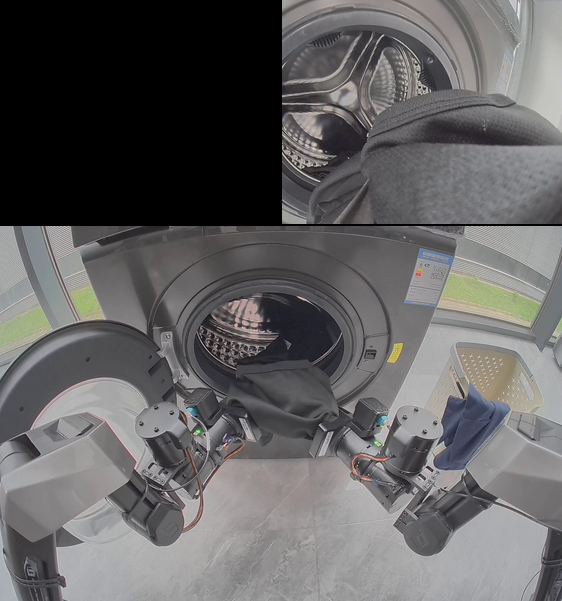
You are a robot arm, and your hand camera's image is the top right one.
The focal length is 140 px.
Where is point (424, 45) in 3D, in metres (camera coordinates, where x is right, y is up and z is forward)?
(0.005, 0.083, 0.167)

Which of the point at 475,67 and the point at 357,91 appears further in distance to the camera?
the point at 357,91

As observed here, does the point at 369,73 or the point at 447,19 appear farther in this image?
the point at 369,73

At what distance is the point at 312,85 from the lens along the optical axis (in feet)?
1.03

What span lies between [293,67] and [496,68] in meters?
0.50

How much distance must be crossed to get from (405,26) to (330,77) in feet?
1.00

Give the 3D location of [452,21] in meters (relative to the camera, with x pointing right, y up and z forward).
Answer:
(0.049, 0.129, 0.186)

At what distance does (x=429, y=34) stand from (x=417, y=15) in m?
0.03

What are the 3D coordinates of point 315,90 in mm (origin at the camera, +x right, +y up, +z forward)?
(-295, 58, 324)

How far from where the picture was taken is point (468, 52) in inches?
8.82

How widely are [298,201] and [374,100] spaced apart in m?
0.36

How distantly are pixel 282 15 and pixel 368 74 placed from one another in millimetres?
336

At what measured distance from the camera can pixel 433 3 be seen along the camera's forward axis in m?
0.16

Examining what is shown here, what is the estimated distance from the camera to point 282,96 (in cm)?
27.4

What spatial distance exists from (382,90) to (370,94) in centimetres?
4.5

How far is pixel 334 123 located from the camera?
1.294 feet

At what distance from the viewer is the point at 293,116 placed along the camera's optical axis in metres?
0.31

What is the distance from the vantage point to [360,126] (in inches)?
17.55

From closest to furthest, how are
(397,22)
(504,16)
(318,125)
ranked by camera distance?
(397,22) → (504,16) → (318,125)

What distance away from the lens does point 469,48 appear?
22.2 centimetres

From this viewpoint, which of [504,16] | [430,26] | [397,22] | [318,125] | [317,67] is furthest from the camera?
[318,125]

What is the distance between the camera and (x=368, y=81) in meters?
0.41

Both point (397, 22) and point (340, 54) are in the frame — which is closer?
point (397, 22)
